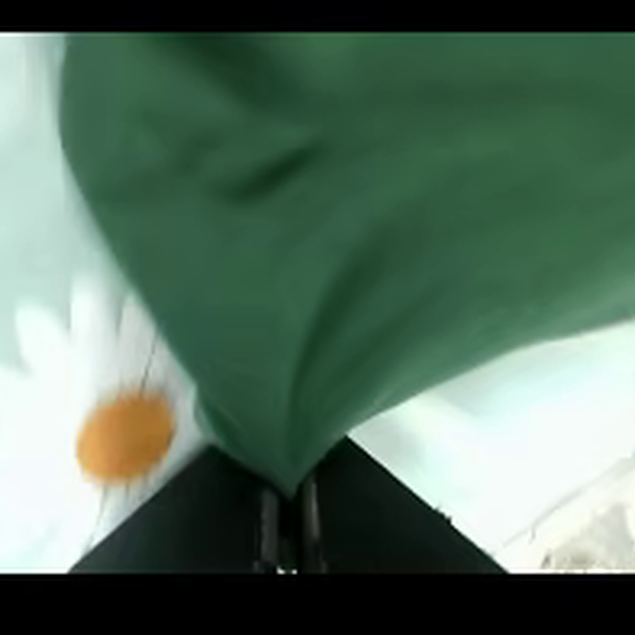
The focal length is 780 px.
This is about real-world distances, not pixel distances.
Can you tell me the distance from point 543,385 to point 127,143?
28.8 cm

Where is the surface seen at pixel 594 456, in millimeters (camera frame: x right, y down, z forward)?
(177, 89, 501)

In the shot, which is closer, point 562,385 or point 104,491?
point 104,491

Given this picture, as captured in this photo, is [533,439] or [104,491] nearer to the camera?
[104,491]

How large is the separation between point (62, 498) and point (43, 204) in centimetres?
11.6

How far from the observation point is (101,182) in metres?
0.257

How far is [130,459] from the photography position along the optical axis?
0.306m

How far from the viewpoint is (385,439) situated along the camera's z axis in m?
0.385

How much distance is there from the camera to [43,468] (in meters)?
0.287

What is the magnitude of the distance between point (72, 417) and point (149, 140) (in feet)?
0.350

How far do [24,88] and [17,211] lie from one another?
0.128 feet

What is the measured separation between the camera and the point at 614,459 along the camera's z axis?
0.515 m

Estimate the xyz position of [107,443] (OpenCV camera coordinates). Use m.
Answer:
(-0.081, 0.049, 0.298)

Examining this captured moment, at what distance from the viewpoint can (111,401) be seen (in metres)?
0.293

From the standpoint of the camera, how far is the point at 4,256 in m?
0.249

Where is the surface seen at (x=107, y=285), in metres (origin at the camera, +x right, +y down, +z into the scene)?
(-0.075, -0.011, 0.274)

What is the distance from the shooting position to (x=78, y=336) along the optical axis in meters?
0.276

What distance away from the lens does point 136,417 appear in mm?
301

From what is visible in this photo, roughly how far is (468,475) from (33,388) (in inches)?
9.92

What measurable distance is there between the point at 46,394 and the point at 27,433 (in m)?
0.016

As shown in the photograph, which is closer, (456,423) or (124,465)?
(124,465)
